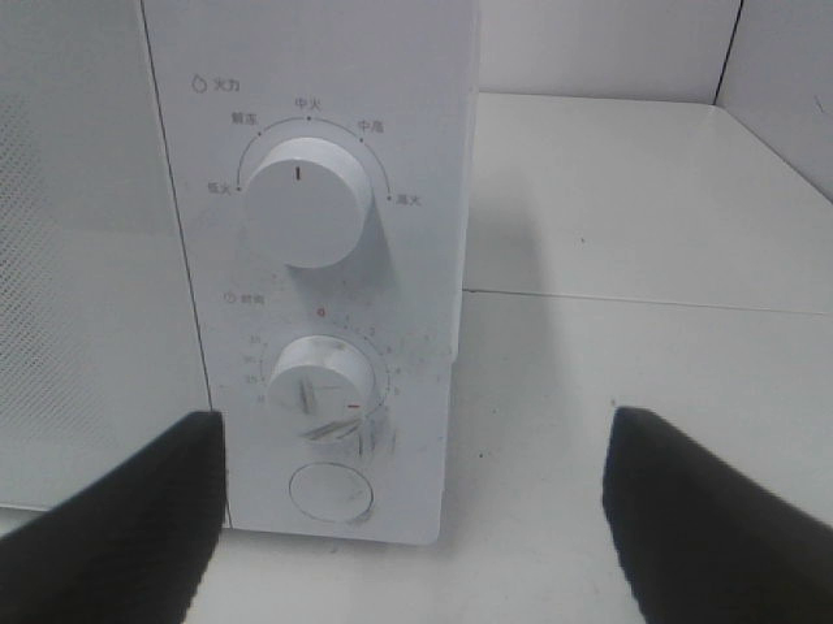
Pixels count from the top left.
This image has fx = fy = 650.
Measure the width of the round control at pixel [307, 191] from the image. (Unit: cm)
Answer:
3.6 cm.
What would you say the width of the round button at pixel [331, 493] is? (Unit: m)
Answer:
0.035 m.
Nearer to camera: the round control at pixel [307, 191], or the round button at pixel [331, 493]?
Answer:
The round control.
